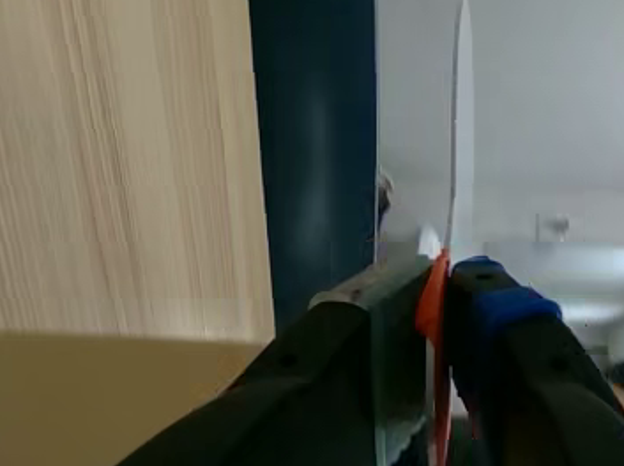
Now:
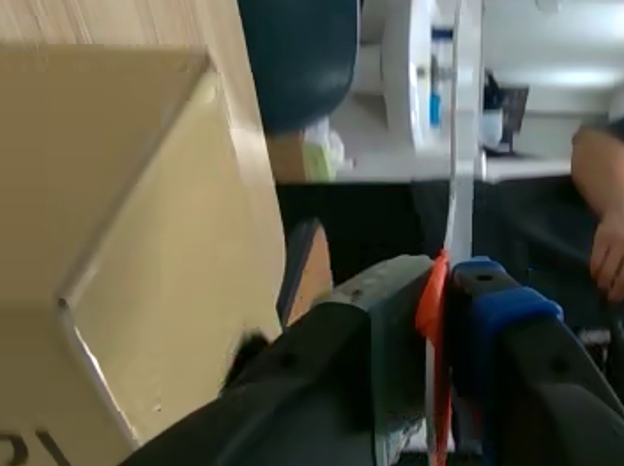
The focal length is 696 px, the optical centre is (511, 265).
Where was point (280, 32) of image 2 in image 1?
[304, 292]
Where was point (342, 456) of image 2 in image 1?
on the gripper
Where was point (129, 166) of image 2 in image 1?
hidden
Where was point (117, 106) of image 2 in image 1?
[186, 400]
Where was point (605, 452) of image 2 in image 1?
on the gripper
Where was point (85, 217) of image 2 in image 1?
out of view
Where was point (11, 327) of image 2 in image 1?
out of view
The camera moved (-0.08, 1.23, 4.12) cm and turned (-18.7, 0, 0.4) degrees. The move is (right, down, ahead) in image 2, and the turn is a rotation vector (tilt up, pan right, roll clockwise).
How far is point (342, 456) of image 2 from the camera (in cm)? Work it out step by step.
In image 1: it moves with the camera, so can't triangulate
Estimated depth ≈ 9.3 cm
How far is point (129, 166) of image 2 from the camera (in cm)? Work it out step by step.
In image 1: hidden, so can't triangulate
Estimated depth ≈ 15.6 cm
